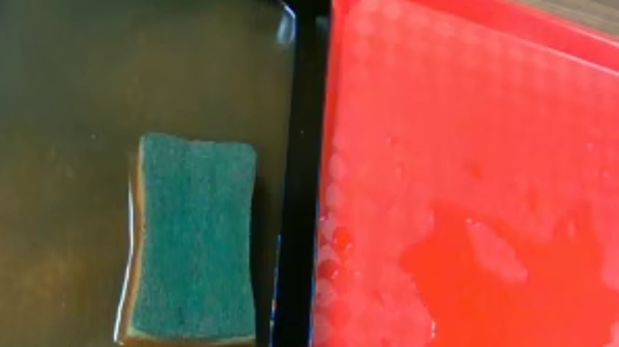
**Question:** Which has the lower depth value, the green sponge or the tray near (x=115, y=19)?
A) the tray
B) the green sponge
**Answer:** B

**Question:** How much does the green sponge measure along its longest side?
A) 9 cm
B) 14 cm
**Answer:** A

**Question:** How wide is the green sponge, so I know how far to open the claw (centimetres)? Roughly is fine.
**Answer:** 5 cm

